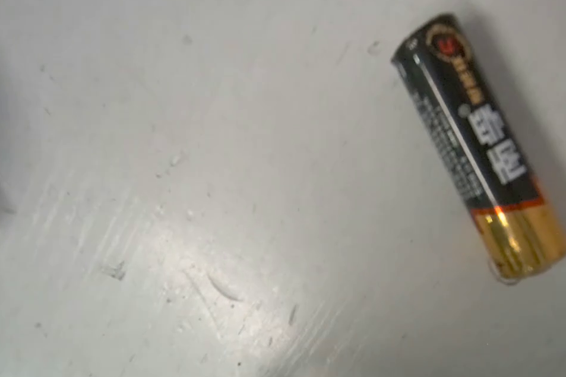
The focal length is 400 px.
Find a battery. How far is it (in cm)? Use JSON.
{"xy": [481, 148], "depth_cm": 7.7}
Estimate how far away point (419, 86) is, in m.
0.080
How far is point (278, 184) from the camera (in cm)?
9.8
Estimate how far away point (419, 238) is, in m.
0.090
